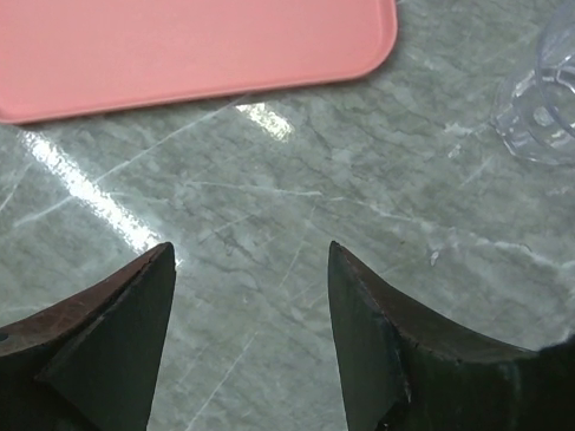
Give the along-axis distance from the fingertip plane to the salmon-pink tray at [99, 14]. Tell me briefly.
Estimated 24.0 cm.

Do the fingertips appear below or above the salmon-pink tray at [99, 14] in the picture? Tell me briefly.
In the picture, the fingertips are below the salmon-pink tray at [99, 14].

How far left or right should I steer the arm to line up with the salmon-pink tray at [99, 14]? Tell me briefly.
Around 11.9 cm left.

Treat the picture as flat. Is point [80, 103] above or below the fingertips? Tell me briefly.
In the picture, point [80, 103] is above the fingertips.

